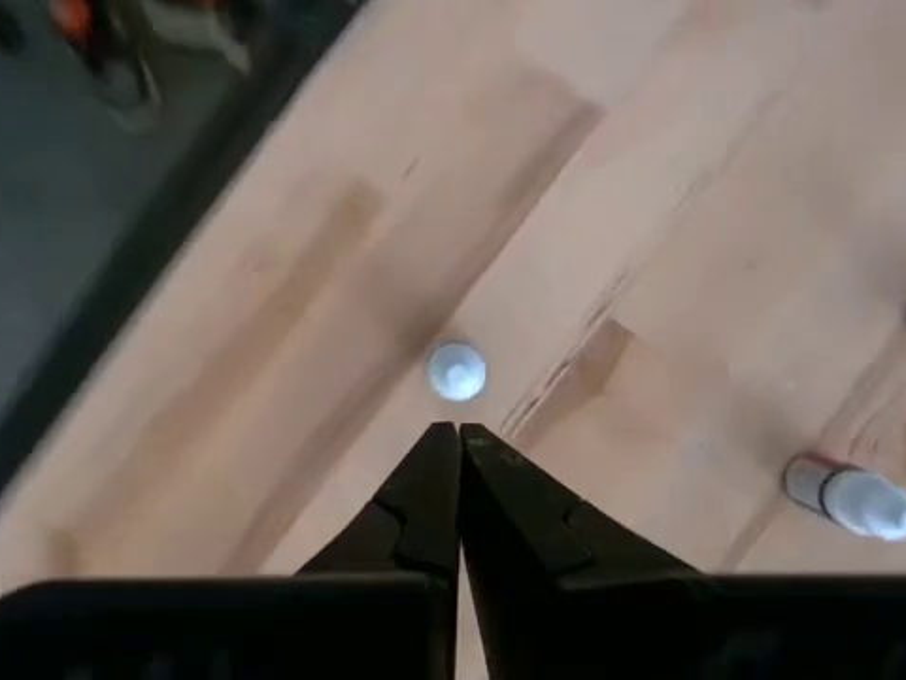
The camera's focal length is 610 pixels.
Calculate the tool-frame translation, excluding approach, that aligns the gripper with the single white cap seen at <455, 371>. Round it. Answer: 1cm to the right / 2cm down
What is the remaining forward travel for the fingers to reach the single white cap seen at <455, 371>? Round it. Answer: 8cm
